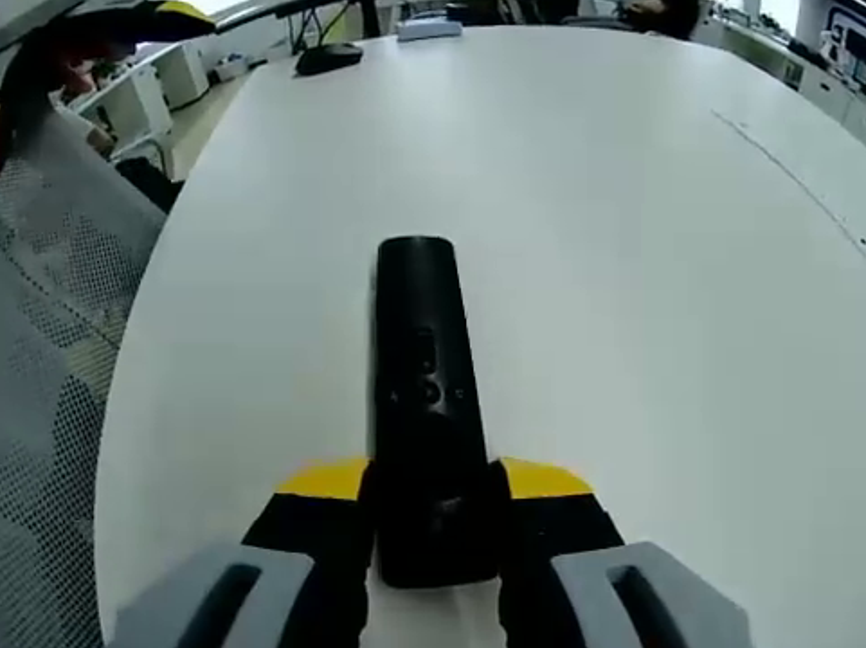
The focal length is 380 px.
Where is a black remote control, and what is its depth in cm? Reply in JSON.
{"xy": [431, 470], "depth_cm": 10.8}
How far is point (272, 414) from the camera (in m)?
0.15
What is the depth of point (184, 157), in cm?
219.9
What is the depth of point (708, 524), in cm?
9.6
